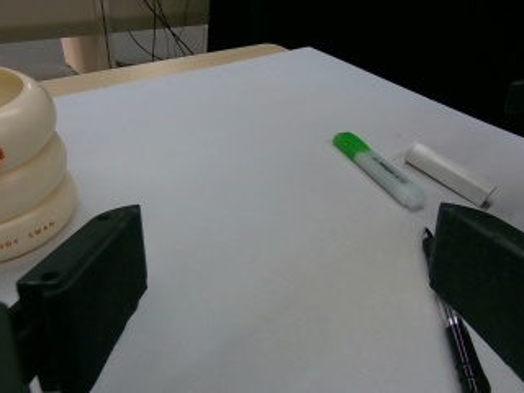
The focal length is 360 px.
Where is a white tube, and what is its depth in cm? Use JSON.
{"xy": [447, 172], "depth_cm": 35.7}
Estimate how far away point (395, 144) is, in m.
0.42
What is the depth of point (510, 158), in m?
0.44
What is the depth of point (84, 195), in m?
0.29
